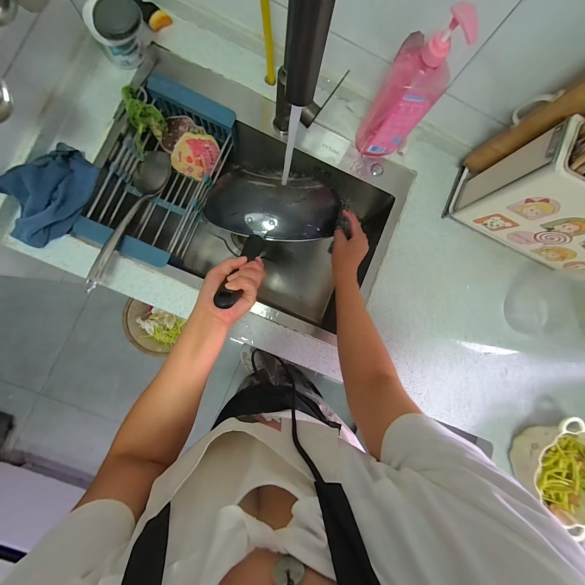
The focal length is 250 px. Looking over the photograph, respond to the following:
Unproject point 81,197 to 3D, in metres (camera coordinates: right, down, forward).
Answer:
(-0.425, -0.191, 0.506)

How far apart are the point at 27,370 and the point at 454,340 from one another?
5.678 feet

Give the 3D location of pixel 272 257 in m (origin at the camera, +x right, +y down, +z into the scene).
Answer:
(-0.059, -0.103, 0.734)

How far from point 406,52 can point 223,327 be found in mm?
509

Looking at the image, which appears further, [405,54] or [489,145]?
[489,145]

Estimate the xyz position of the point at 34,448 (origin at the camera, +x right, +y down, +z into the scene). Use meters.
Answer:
(-1.182, 0.717, 1.151)

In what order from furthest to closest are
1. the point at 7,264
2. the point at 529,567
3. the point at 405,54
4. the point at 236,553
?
1. the point at 7,264
2. the point at 405,54
3. the point at 236,553
4. the point at 529,567

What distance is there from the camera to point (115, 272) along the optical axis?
0.509 metres

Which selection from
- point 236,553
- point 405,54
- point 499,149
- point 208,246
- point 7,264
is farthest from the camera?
point 208,246

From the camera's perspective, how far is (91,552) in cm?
17.9

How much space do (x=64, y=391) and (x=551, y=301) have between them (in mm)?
1891

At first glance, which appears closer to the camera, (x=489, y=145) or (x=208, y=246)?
(x=489, y=145)

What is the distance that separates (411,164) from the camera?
597 mm

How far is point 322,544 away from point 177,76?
78.8 centimetres

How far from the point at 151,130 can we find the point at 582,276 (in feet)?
3.361

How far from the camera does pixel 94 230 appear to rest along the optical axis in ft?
1.753

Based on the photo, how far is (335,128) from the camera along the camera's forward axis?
590 millimetres

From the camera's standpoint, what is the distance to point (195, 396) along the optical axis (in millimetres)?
332

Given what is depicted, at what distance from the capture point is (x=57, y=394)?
121.4 centimetres

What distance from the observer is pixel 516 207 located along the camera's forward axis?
0.453 metres

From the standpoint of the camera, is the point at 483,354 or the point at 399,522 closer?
the point at 399,522

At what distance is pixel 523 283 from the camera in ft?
1.979

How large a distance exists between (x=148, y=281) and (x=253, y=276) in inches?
11.21
